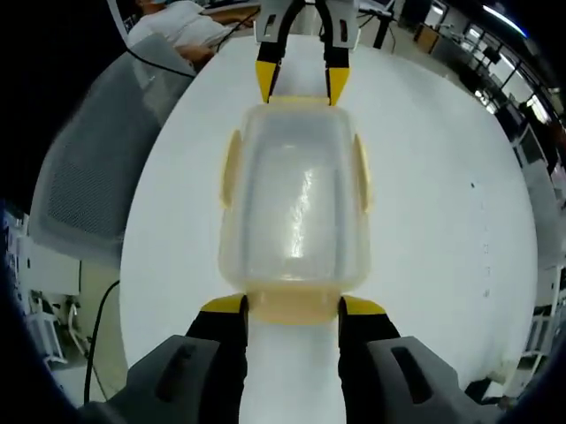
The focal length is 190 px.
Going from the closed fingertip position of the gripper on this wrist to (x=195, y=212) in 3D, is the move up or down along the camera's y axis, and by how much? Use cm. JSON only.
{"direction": "up", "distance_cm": 5.8}

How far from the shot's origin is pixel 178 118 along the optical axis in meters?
0.253

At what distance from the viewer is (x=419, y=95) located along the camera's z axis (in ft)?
0.968

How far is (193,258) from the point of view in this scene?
189 mm

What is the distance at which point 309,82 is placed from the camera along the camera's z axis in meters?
0.278

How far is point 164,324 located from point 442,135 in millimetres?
557

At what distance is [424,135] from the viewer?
252 millimetres

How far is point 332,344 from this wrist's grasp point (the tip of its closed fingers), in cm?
9.8

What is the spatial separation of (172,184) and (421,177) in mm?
353

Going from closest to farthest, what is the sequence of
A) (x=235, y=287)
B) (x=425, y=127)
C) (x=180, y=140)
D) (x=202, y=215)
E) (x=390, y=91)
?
1. (x=235, y=287)
2. (x=202, y=215)
3. (x=180, y=140)
4. (x=425, y=127)
5. (x=390, y=91)

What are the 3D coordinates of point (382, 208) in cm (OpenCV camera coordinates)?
(11.2, -0.8, 21.0)

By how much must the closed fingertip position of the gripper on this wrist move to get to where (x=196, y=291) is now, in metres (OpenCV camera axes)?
(-0.116, 0.030, 0.050)

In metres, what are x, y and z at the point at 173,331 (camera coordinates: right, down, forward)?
(-0.141, 0.141, 0.160)

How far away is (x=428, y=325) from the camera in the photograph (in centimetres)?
16.4

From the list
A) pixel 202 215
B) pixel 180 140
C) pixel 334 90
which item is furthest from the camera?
pixel 180 140

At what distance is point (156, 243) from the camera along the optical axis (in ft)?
0.629

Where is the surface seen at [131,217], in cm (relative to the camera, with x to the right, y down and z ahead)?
(-23.2, 0.4, 20.0)

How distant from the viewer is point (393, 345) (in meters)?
0.049

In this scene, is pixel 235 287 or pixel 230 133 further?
pixel 230 133

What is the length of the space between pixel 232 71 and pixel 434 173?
43.0cm

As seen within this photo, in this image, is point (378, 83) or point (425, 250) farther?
point (378, 83)

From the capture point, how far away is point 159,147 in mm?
235

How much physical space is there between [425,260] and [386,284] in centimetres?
6.8

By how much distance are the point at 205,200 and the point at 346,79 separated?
0.205 metres

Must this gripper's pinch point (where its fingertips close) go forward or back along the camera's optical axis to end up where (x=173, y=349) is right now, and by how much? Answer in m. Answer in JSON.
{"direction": "back", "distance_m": 0.083}

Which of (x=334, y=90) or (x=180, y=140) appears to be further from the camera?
(x=180, y=140)

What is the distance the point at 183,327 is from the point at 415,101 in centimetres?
56.3
